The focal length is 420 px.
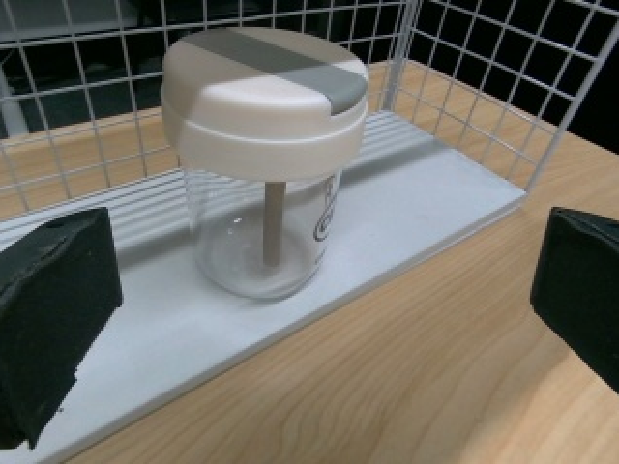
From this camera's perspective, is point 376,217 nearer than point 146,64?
Yes

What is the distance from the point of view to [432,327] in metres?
0.244

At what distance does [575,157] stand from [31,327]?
1.579 ft

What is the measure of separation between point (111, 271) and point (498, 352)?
220 millimetres

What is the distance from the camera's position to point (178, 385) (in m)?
0.185

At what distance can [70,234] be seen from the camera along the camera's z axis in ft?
0.230

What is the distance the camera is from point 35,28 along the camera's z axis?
1518mm

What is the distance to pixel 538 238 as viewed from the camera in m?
0.318

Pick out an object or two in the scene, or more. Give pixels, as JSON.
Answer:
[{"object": "clear jar", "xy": [264, 165]}]

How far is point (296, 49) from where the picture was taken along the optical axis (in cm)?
17.4

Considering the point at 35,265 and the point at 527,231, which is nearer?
the point at 35,265

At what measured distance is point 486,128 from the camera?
0.445 meters

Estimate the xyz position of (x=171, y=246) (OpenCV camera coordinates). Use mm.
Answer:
(-81, 9, 244)

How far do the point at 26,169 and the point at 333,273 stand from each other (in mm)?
239

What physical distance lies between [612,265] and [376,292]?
0.190 m

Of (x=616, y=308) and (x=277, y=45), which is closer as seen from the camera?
(x=616, y=308)

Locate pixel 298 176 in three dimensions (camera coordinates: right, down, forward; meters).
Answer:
(-0.004, -0.020, 0.153)

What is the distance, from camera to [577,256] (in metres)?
0.076
